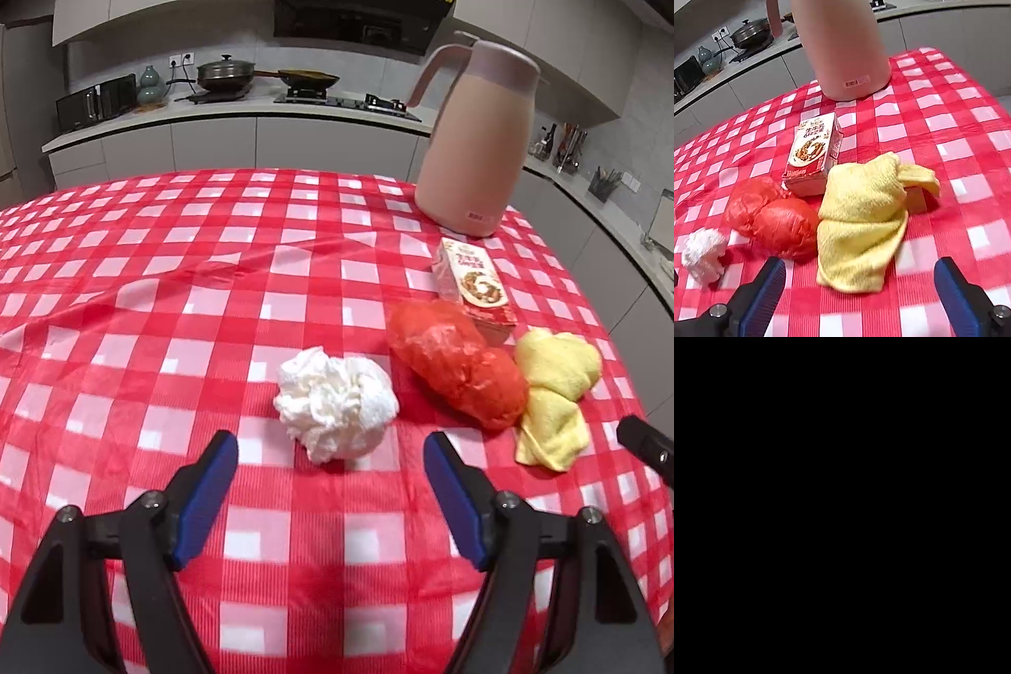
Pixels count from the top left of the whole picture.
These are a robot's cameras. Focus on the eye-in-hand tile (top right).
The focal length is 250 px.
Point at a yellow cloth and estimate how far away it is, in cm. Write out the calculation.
Pixel: (860, 227)
Endpoints: (835, 289), (896, 154)
Size in pixels = √((896 − 835)² + (289 − 154)²) = 148 px
Actual size ≈ 11.7 cm
Distance from the camera = focal length × actual size / size in pixels = 250 × 11.7 / 148 = 19.8 cm
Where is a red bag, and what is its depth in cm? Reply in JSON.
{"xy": [775, 217], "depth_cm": 20.5}
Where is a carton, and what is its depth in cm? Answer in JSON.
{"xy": [812, 154], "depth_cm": 26.7}
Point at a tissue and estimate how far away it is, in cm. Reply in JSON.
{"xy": [704, 254], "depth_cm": 20.1}
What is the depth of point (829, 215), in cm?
18.3
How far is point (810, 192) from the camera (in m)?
0.263
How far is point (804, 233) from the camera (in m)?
0.204
